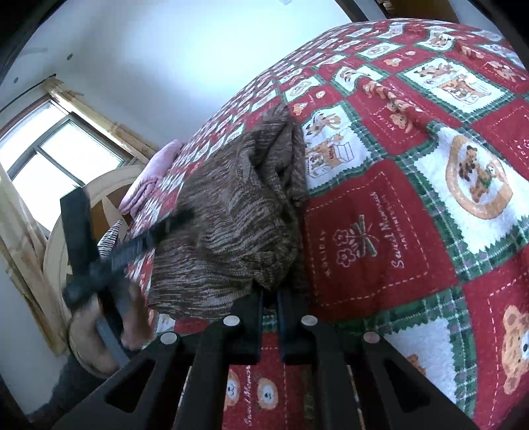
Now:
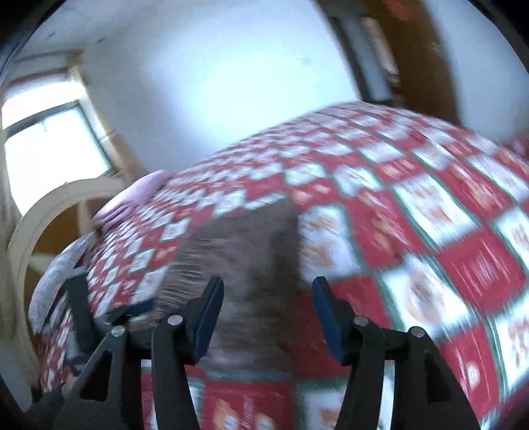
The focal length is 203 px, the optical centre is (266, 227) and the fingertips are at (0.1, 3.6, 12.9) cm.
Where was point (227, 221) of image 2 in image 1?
[222, 151]
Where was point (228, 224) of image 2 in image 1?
[223, 153]
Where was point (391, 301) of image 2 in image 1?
[430, 189]
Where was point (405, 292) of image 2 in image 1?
[445, 173]
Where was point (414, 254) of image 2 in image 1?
[445, 124]
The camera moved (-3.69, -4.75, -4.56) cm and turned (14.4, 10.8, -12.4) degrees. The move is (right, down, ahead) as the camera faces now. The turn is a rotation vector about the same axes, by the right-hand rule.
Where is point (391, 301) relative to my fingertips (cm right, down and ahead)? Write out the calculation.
Match in image 1: (430, 189)
Lens distortion: too large to triangulate
Depth by eye ≈ 15.7 cm
Right of the camera ≈ 11.9 cm
Down from the camera ≈ 7.0 cm
From the fingertips = (right, down, depth) - fingertips = (11.9, 7.0, 15.7) - (0.1, 3.6, 12.9) = (11.8, 3.4, 2.8) cm
If I closed now, would that point be between the fingertips? no
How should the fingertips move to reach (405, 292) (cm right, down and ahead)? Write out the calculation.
Match in image 1: (445, 173)
Lens distortion: too large to triangulate
Depth by eye ≈ 15.6 cm
Right of the camera ≈ 13.5 cm
Down from the camera ≈ 6.3 cm
From the fingertips = (right, down, depth) - fingertips = (13.5, 6.3, 15.6) - (0.1, 3.6, 12.9) = (13.4, 2.7, 2.7) cm
If I closed now, would that point be between the fingertips? no
